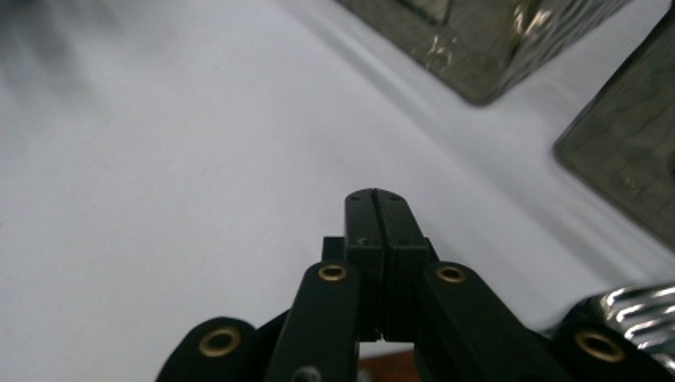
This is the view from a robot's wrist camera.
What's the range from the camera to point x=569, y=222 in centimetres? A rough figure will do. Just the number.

15

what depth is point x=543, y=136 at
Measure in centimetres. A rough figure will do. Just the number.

17

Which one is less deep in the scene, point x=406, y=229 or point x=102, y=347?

point x=406, y=229

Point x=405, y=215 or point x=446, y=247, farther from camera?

point x=446, y=247

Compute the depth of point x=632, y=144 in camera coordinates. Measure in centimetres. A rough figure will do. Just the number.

13

